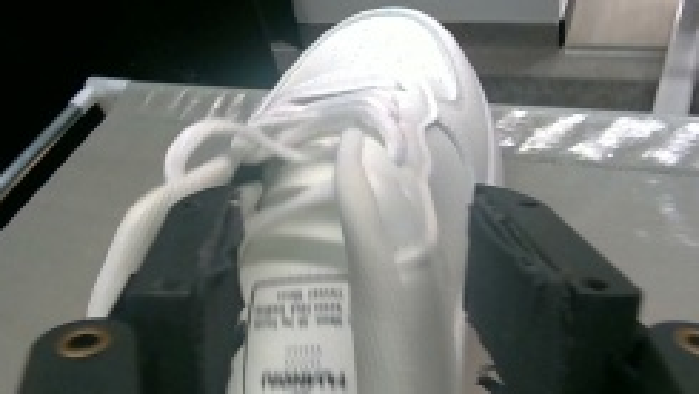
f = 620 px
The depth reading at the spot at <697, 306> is 19.9 centimetres.
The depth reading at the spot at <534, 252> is 8.4 centimetres.
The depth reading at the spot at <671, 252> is 21.4 centimetres.
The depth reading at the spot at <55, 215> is 30.7 centimetres.
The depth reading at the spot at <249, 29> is 139.4 centimetres.
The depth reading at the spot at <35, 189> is 34.3 centimetres.
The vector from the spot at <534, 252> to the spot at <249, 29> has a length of 138.9 centimetres.
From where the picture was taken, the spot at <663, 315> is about 20.0 centimetres away.
